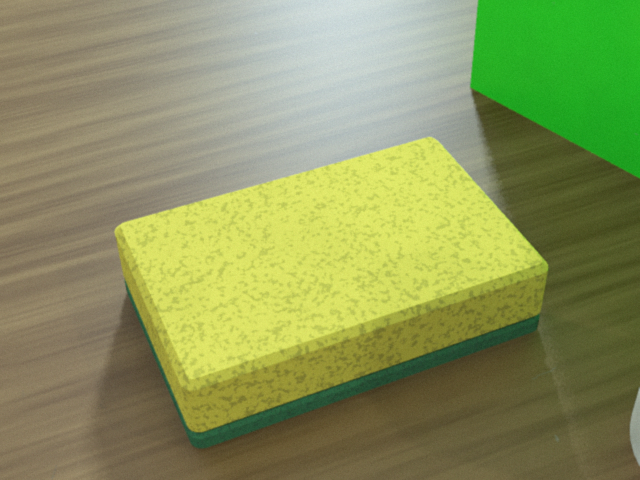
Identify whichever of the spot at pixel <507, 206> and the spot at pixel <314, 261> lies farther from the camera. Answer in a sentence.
That's the spot at pixel <507, 206>.
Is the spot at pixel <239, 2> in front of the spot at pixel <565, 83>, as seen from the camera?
no
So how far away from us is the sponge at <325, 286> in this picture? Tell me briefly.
Roughly 279 mm.
